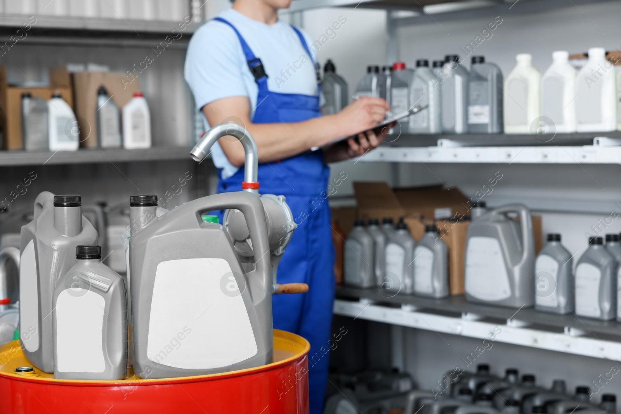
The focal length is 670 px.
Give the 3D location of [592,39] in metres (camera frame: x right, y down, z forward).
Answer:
(0.98, -0.58, 2.34)

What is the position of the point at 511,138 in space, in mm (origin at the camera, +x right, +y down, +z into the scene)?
(589, -200, 1969)

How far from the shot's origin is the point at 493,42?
2.62 m

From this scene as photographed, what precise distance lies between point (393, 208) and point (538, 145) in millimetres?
630

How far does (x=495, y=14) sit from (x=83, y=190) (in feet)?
5.91

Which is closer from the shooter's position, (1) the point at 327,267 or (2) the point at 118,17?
(1) the point at 327,267

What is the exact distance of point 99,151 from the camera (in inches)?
95.4

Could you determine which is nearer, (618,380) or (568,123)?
(568,123)

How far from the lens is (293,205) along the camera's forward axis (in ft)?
6.35

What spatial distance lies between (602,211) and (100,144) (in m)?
1.85

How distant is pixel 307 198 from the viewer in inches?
77.1

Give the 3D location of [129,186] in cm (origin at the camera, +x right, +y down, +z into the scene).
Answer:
(-79, -9, 293)

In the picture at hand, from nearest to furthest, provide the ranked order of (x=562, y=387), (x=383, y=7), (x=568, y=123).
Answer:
(x=568, y=123) → (x=562, y=387) → (x=383, y=7)

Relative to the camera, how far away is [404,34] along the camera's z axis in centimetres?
296

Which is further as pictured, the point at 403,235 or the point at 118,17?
the point at 118,17

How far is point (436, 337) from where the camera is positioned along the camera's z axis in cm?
294

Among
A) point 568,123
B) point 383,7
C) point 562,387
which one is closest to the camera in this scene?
point 568,123

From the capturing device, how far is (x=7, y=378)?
1.06 meters

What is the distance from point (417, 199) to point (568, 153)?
2.67 feet

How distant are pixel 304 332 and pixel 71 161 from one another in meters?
1.05

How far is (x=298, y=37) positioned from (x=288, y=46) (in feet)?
0.39

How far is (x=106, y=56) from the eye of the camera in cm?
286

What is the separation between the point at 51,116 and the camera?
241 cm
